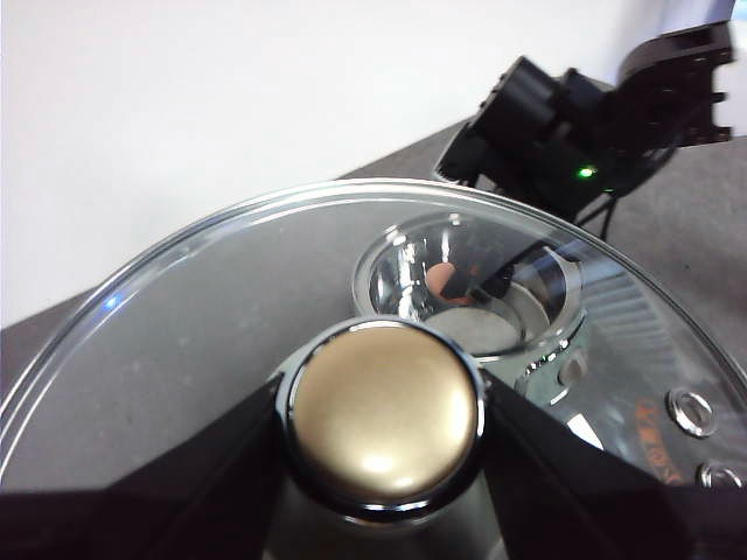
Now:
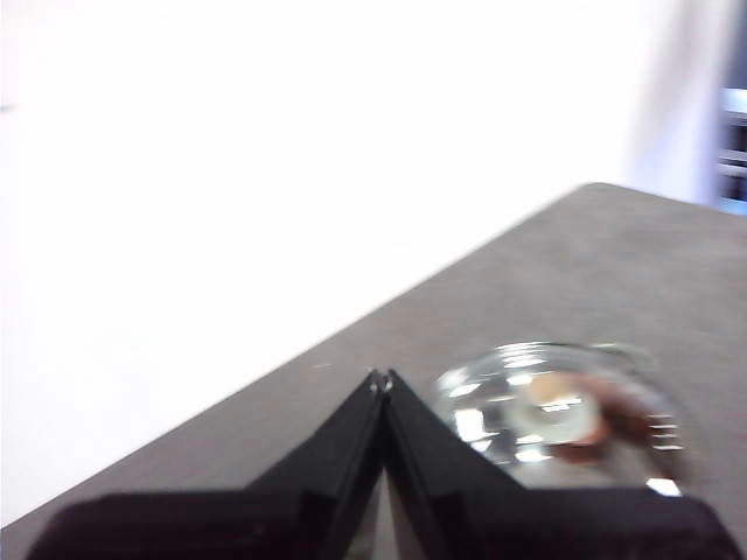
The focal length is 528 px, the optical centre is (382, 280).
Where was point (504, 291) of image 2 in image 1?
hidden
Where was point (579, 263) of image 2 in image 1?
hidden
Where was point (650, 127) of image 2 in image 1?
[632, 24]
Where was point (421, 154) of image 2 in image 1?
[391, 21]
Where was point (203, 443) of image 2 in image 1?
hidden
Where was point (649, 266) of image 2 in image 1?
hidden
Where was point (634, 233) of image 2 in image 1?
hidden
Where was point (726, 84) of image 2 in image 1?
out of view
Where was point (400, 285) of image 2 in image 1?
[363, 158]
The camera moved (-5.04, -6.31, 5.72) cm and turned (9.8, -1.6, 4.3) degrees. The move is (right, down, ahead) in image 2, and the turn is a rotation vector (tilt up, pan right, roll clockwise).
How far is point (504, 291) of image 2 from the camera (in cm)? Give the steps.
Match in image 1: hidden, so can't triangulate
Estimated depth ≈ 89.3 cm
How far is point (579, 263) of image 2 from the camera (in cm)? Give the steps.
Match in image 1: hidden, so can't triangulate
Estimated depth ≈ 91.7 cm
